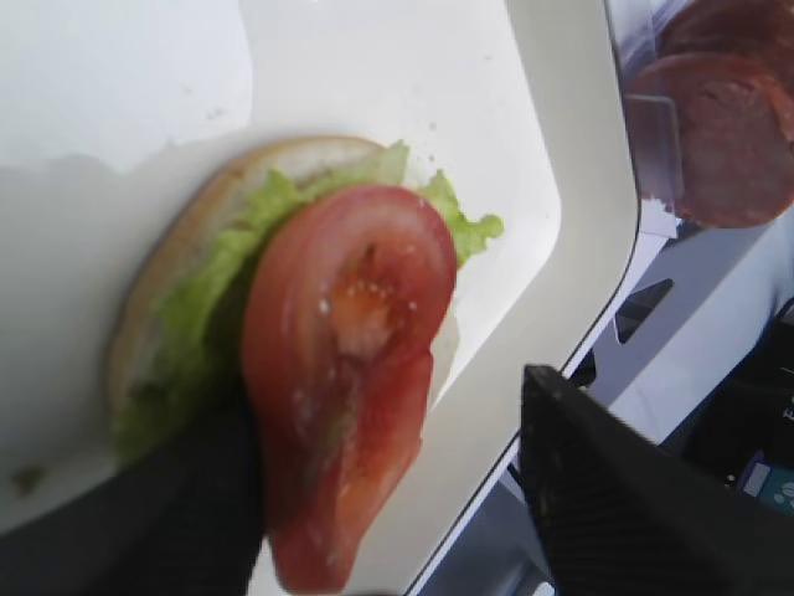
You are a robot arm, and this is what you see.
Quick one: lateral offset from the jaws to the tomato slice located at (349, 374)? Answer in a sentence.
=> The side-to-side move that centers the gripper on the tomato slice located at (349, 374) is 1.0 cm left.
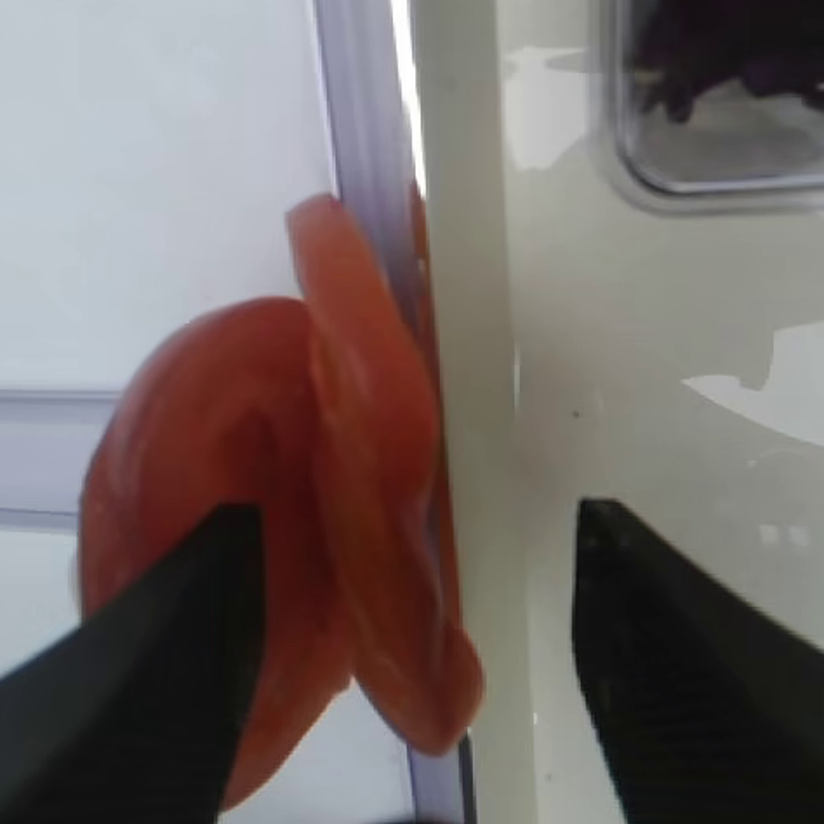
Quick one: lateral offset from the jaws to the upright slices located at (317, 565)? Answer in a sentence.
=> The side-to-side move that centers the gripper on the upright slices located at (317, 565) is 1.7 cm left.
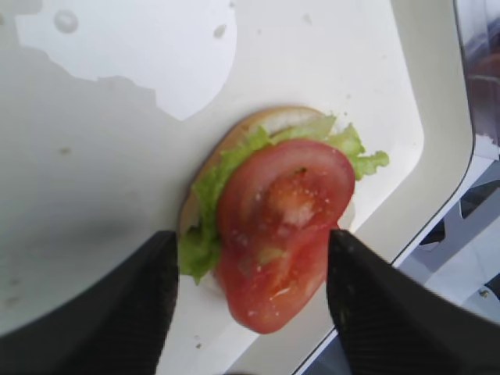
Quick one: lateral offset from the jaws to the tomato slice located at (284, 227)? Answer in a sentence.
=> The side-to-side move that centers the gripper on the tomato slice located at (284, 227) is 1.2 cm right.
